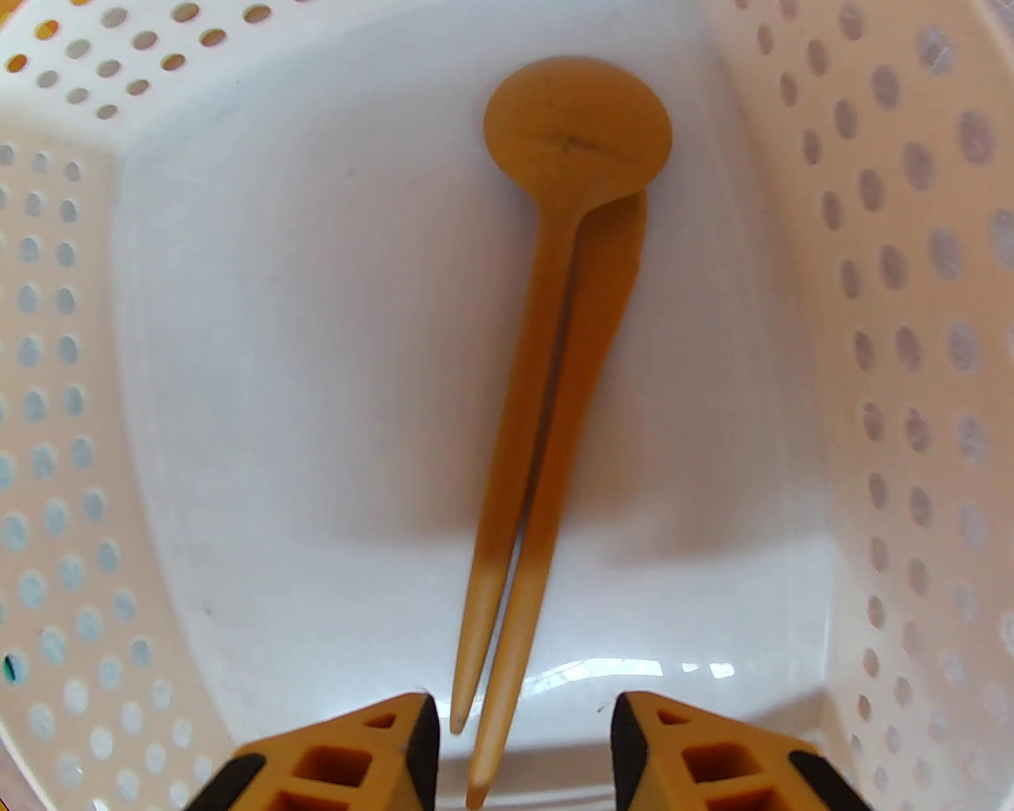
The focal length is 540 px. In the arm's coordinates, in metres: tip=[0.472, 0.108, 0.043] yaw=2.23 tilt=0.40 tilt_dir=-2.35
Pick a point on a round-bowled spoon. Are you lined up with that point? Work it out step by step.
Round-bowled spoon: pixel (579, 133)
Where the gripper would land: (529, 630)
Gap right in the image ≈ 0.011 m
Gap up in the image ≈ 0.113 m
Image right, in the arm's axes = (cos(yaw), sin(yaw)) = (cos(2.23), sin(2.23)) = (-0.612, 0.790)
Image up, in the arm's axes = (-sin(yaw), cos(yaw)) = (-0.790, -0.612)
Move = gap right · image right + gap up · image up = 0.011 · (-0.612, 0.790) + 0.113 · (-0.790, -0.612) = (-0.096, -0.060) m
New position = tip + move = (0.472, 0.108) + (-0.096, -0.060) = (0.376, 0.048) m
Length of the move = √((-0.096)² + (-0.060)²) = 0.113 m
Lined up (within 0.02 m)? 0.113 ≥ 0.02, so no
